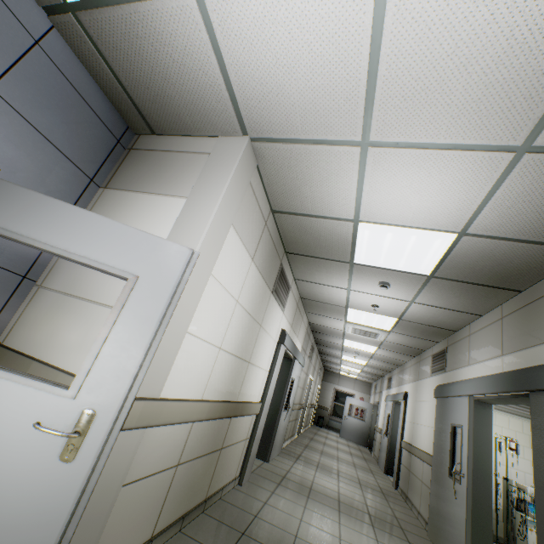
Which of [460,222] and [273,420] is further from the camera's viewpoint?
[273,420]

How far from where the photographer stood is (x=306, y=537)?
3135 mm

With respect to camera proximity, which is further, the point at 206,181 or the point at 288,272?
the point at 288,272

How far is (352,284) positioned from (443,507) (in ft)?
11.6

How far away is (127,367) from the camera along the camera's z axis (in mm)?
1422

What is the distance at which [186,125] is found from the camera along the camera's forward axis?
8.05ft

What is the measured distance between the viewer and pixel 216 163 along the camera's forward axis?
230cm

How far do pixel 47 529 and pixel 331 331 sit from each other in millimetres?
7166

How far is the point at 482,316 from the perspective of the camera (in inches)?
163

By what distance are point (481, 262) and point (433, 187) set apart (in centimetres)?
131

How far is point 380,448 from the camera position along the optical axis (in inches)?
384

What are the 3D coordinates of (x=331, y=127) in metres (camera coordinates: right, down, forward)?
(0.45, -1.09, 2.05)

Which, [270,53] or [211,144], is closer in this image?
[270,53]

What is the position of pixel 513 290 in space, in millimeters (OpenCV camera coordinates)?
(2922, 221, 3287)

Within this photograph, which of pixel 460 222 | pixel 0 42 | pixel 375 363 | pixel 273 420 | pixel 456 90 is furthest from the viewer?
pixel 375 363

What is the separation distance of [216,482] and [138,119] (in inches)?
159

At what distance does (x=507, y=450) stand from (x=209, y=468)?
668 centimetres

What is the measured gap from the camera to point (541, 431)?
96.0 inches

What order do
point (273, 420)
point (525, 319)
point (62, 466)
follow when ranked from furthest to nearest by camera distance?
1. point (273, 420)
2. point (525, 319)
3. point (62, 466)

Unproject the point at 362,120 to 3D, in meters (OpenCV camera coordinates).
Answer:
(0.64, -1.07, 1.93)

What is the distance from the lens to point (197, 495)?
2793mm

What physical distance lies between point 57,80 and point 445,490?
6645 mm

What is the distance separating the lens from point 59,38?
202cm
